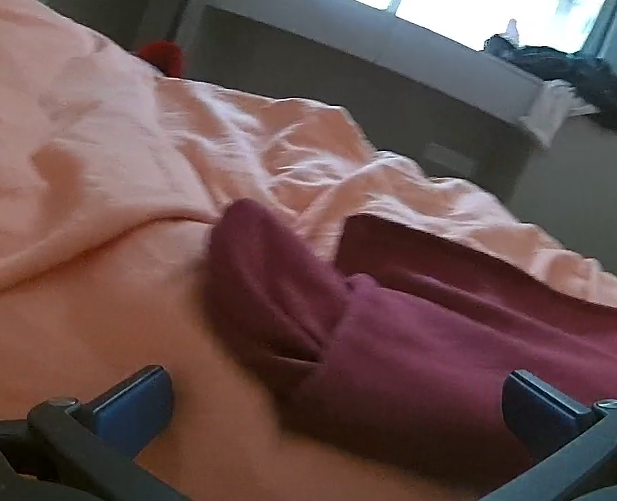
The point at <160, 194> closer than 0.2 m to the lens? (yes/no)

no

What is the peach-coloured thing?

It looks like rumpled bedding, such as a sheet or duvet cover.

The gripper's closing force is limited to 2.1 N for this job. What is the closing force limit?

The closing force limit is 2.1 N.

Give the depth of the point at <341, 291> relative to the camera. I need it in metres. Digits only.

0.215

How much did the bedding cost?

Can't tell from the photo.

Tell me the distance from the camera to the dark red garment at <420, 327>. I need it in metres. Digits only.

0.211

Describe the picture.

A gripper is over a rumpled peach bed with a folded maroon cloth on it, and a bright window is in the background.

